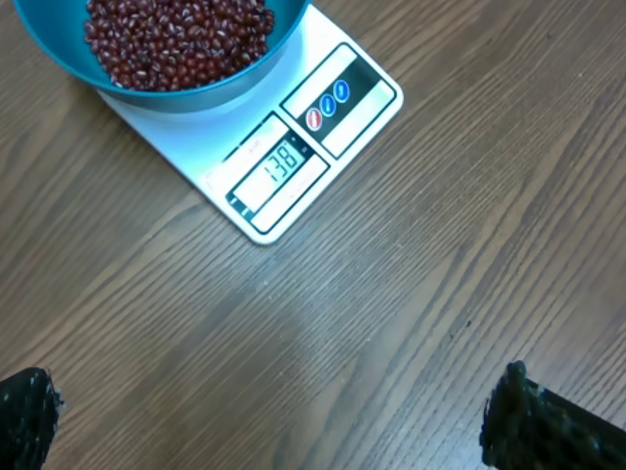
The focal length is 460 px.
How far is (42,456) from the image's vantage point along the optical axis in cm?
8.8

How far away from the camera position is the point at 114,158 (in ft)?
1.052

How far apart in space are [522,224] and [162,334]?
0.878 feet

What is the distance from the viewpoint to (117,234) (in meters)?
0.313

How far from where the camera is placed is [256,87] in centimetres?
31.3

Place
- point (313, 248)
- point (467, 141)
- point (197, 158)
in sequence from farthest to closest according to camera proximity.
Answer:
1. point (467, 141)
2. point (313, 248)
3. point (197, 158)

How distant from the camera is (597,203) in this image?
0.350 meters

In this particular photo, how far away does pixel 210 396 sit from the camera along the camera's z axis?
0.994 feet

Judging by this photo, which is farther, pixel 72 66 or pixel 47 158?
pixel 47 158

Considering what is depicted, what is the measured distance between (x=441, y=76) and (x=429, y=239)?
0.126 m

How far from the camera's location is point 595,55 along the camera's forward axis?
0.368m

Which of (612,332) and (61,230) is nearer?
(61,230)

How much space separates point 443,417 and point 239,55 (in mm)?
274

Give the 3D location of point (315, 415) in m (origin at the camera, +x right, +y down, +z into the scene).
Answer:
(0.001, 0.122, 0.308)

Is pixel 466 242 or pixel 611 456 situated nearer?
pixel 611 456

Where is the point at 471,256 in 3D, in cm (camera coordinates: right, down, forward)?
(11.3, 1.6, 33.5)

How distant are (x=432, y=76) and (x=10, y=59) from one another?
319 mm

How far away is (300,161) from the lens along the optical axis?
31.5 centimetres

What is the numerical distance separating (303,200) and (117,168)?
136 millimetres

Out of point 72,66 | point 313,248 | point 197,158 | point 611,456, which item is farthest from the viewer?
point 313,248

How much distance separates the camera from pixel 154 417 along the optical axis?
297mm

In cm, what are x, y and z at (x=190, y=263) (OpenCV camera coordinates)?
(-8.6, 2.0, 31.4)

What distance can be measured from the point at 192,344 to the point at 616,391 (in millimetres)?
296
